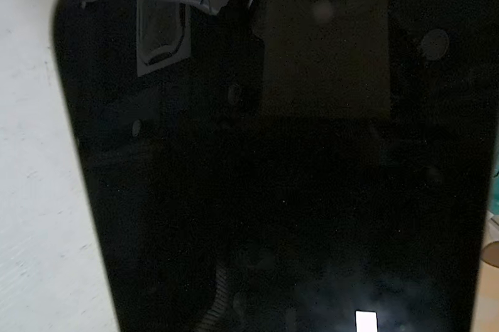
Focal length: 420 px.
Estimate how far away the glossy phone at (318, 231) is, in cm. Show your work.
Real span ≈ 7.2 cm
Edges: (96, 231), (484, 231)
Apparent span = 484 - 96 = 388 px
Distance = focal length · real span / apparent span = 420 · 7.2 / 388 = 7.8 cm
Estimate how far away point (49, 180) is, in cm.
16.6
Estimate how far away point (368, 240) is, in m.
0.08
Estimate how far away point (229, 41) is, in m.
0.07
